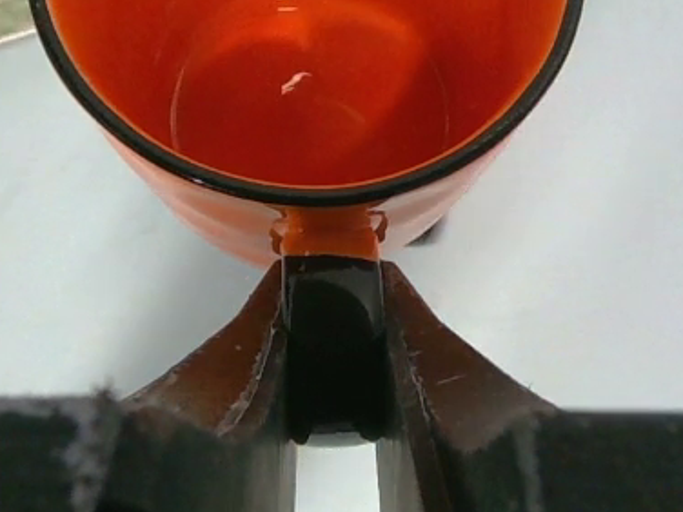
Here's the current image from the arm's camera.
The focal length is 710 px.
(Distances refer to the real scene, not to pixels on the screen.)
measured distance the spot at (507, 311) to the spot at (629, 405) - 2.9 inches
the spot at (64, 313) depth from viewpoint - 12.9 inches
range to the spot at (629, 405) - 13.7 inches
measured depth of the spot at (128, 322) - 13.0 inches
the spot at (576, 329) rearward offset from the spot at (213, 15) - 7.2 inches
